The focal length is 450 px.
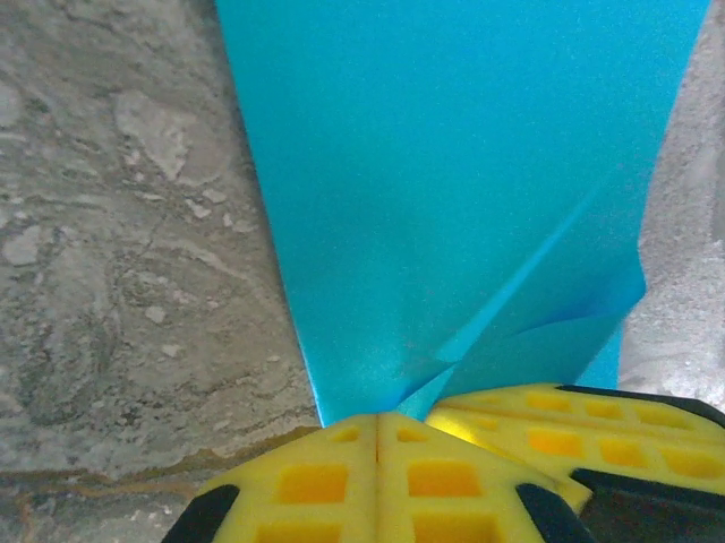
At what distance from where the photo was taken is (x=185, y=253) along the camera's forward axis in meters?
0.064

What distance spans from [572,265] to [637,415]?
0.123 ft

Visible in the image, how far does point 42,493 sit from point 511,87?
0.103m

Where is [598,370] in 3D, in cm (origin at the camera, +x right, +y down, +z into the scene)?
(7.1, 3.0, 13.7)

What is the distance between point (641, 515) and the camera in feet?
0.231

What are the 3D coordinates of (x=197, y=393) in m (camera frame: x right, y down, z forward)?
(-0.029, 0.020, 0.075)

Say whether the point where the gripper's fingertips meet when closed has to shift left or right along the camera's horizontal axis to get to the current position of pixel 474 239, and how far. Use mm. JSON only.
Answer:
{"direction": "right", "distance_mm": 20}

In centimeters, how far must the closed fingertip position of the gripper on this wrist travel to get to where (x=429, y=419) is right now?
1.7

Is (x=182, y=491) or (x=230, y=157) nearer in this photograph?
(x=230, y=157)

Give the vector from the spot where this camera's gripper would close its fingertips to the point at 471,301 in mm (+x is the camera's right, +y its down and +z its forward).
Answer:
(22, -28, 6)

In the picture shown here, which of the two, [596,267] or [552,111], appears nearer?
[552,111]

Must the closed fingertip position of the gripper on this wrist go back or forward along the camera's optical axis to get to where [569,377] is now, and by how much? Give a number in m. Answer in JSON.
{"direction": "forward", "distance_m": 0.035}

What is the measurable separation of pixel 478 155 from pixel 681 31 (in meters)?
0.058

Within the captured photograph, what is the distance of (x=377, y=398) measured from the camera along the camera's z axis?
96 millimetres

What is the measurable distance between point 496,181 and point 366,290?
34 millimetres

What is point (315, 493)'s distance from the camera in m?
0.070

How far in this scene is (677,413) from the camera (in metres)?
0.102

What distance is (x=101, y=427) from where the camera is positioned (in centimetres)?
6.9

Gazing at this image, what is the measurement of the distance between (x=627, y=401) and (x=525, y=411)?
1.07 inches

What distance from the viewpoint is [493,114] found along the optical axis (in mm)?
81

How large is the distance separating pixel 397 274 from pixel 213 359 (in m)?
0.036

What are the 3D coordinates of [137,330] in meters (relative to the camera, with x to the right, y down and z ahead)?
(-0.034, 0.009, 0.065)

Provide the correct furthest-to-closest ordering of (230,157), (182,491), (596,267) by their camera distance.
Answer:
(596,267) > (182,491) > (230,157)

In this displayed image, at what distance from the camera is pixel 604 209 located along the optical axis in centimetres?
10.9

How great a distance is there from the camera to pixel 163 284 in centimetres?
6.4

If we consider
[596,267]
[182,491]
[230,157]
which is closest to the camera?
[230,157]
